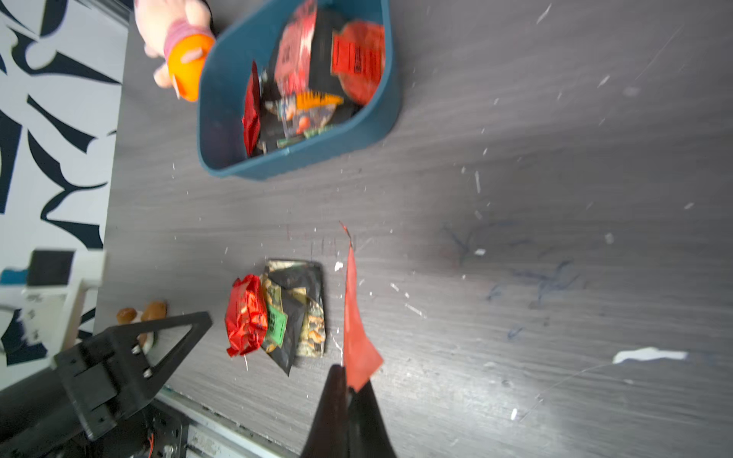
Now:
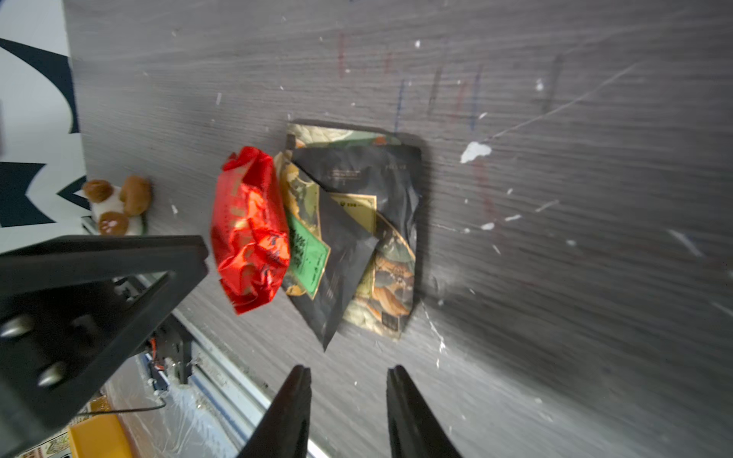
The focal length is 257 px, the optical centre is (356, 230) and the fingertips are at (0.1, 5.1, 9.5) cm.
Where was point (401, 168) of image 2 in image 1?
[313, 275]
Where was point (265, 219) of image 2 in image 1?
[255, 306]
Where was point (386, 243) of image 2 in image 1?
[311, 308]
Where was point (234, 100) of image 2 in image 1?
[235, 250]
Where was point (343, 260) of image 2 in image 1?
[293, 319]
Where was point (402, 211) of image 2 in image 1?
[316, 293]
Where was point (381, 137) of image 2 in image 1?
[306, 264]
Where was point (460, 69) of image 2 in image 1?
[329, 238]
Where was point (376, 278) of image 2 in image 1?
[309, 327]
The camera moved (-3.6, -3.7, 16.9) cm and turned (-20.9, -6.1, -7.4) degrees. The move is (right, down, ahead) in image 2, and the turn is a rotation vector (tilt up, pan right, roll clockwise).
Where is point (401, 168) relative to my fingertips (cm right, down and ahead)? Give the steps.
Match in image 1: (313, 275)
Lens distortion: small
Corrected for the turn = (313, 275) rotated by (20.9, 6.1, 7.4) degrees = (341, 176)
Disparity in x = 341 − 401 = -60 px
Pixels from centre = 341 − 356 = -15 px
Depth = (focal length × move right − pixels from centre × move ahead) / disparity = (257 × (-3.6) − (-15) × 16.9) / (-60) = (-925.2 − (-253.5)) / (-60) = -671.7 / (-60) = 11.2 cm
Right of the camera ≈ 2.0 cm
Down from the camera ≈ -2.5 cm
From the fingertips = (right, down, depth) − fingertips = (2.0, -2.5, 11.2) − (0.1, 5.1, 9.5) = (1.9, -7.6, 1.7) cm
Between the fingers? no
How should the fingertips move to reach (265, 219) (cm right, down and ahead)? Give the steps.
Match in image 1: (255, 306)
Lens distortion: small, but non-square pixels can throw off triangulation
Estimated depth ≈ 13.2 cm
Right of the camera = (x − centre x) × depth / focal length = (265 − 356) × 13.2 / 257 = -4.7 cm
Down from the camera = (y − centre y) × depth / focal length = (219 − 230) × 13.2 / 257 = -0.6 cm
From the fingertips = (right, down, depth) − fingertips = (-4.7, -0.6, 13.2) − (0.1, 5.1, 9.5) = (-4.8, -5.7, 3.7) cm
Between the fingers? no
